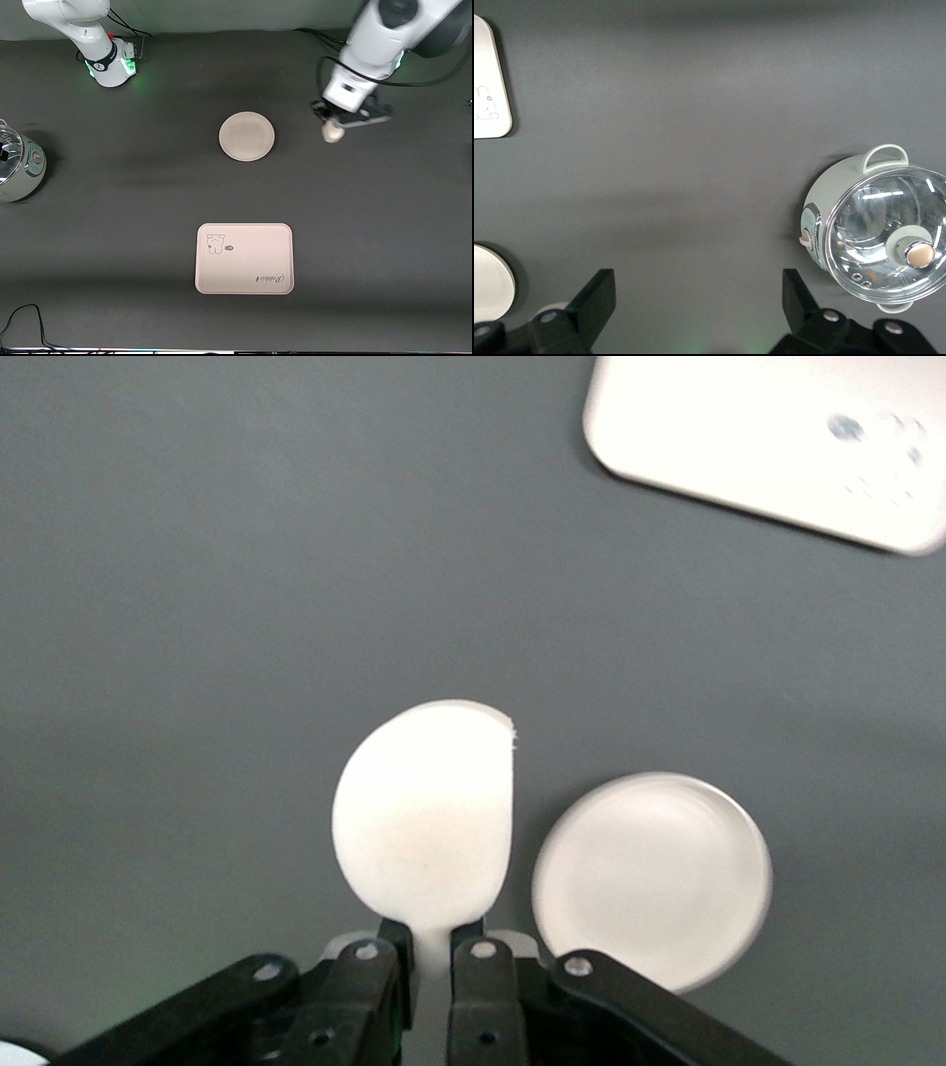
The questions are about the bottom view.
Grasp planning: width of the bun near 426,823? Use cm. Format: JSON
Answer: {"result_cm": 4.7}
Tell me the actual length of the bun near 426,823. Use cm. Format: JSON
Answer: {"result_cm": 7.1}
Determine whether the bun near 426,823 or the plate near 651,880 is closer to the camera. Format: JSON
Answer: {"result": "bun"}
